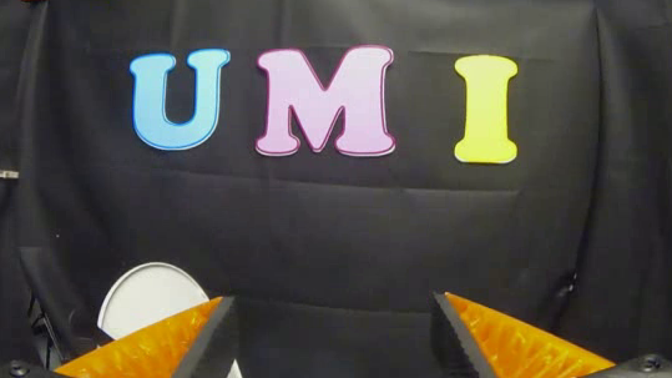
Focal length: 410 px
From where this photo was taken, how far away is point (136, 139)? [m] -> 1.049m
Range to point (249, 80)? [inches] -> 39.1in
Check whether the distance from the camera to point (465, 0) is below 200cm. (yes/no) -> Yes
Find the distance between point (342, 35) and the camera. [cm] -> 95.4cm
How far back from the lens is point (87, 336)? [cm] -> 117.0cm
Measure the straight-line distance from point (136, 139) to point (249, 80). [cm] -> 38.5cm
